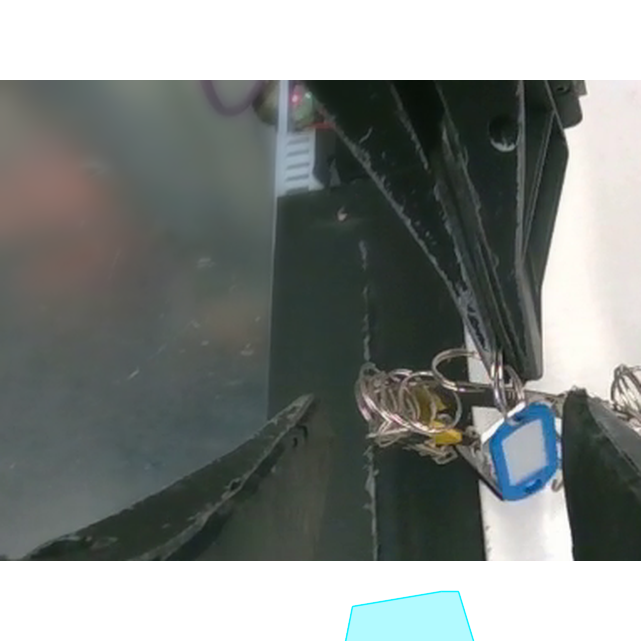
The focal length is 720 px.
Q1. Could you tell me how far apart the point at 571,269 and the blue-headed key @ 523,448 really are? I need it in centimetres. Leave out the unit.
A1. 26.1

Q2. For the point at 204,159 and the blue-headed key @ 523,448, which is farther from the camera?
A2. point at 204,159

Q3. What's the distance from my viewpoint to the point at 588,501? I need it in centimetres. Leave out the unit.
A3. 11.2

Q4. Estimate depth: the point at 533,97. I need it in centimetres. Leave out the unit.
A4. 19.5

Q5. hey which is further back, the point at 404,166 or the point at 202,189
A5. point at 202,189

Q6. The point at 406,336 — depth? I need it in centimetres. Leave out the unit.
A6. 45.2

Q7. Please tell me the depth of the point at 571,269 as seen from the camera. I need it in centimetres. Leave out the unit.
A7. 43.6

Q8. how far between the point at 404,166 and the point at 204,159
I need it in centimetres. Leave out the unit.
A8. 41.3

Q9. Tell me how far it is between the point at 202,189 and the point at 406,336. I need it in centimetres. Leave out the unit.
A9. 20.3

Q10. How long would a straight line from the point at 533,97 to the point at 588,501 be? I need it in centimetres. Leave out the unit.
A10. 12.5

